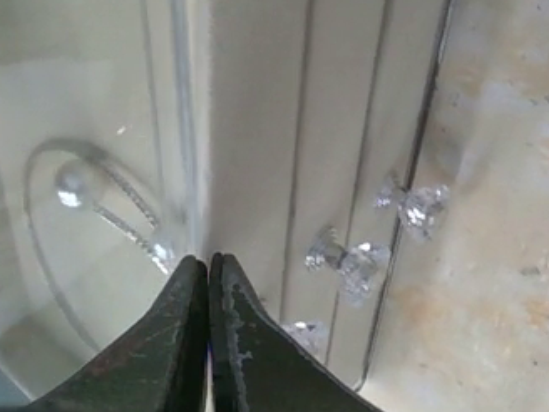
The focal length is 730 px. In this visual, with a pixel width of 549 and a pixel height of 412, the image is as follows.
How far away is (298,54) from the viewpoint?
15.2 centimetres

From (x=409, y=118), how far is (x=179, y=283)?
114 mm

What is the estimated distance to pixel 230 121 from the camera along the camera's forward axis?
14.3cm

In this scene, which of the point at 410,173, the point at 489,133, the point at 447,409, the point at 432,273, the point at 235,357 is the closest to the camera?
the point at 235,357

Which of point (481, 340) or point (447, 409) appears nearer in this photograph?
point (481, 340)

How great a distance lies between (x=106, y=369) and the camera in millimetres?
87

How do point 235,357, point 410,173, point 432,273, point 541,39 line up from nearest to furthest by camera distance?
1. point 235,357
2. point 541,39
3. point 410,173
4. point 432,273

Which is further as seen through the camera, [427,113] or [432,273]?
[432,273]

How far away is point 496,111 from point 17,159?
159mm

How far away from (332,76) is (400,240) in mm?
103

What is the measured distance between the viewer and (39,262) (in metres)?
0.28

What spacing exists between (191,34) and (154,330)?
0.171ft

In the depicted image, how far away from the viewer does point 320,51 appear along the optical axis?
159 millimetres

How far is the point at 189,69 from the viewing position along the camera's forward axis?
12.8cm

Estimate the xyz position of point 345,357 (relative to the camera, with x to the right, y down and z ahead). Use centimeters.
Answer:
(2.6, 5.6, 27.5)

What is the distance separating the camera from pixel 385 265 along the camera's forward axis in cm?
25.9

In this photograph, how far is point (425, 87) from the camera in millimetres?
213

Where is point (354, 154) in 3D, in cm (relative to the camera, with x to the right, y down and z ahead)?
(2.1, -1.4, 19.8)

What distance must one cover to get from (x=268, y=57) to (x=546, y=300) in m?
0.13

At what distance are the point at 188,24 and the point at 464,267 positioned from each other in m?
0.15

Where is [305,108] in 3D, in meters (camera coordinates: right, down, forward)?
(0.007, -0.022, 0.165)

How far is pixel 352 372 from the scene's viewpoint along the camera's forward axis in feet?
0.95

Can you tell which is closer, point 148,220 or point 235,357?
point 235,357
